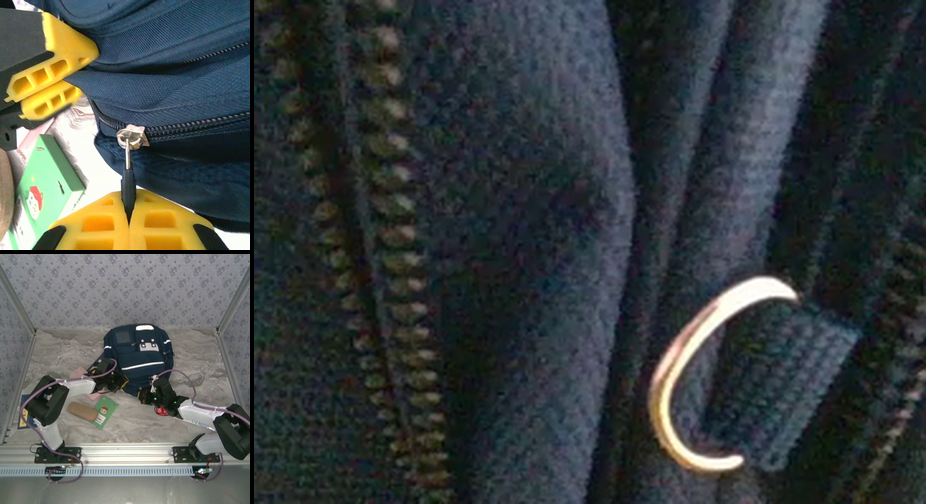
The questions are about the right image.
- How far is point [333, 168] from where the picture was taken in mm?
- approximately 66 millimeters
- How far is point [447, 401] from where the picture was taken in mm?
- approximately 69 millimeters
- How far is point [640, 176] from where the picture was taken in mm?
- approximately 66 millimeters
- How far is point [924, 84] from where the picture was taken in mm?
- approximately 68 millimeters
